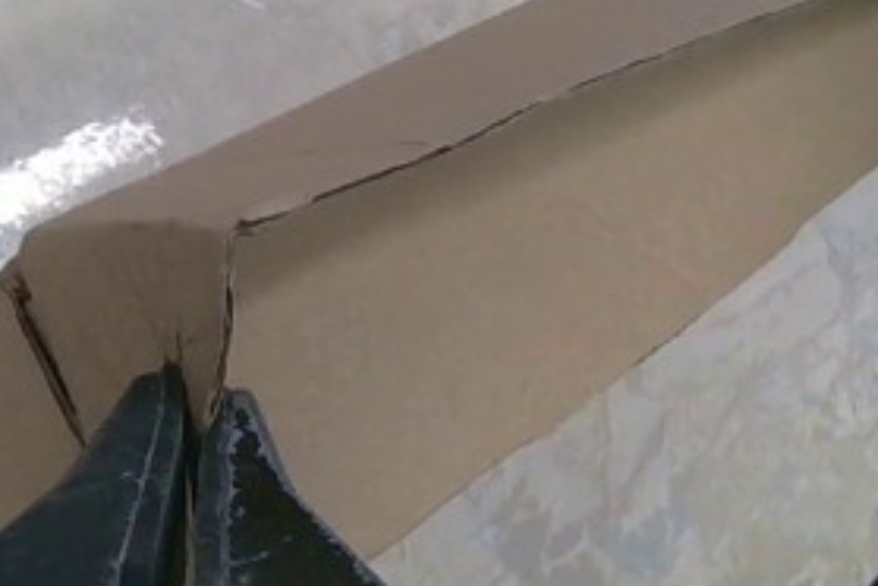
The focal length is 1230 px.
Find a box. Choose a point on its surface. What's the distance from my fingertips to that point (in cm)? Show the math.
Where the fingertips would meet: pixel (197, 405), depth ≈ 14.8 cm
Box: pixel (429, 256), depth ≈ 21.1 cm
Forward = object depth − fingertip depth = 21.1 − 14.8 = 6.3 cm
Right of the fingertips ≈ 3.6 cm
Down from the fingertips ≈ -1.5 cm
Distance = √(forward² + right² + down²) = √(6.3² + 3.6² + (-1.5)²) = 7.4 cm
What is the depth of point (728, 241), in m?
0.245
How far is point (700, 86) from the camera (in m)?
0.248
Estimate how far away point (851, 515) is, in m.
0.501
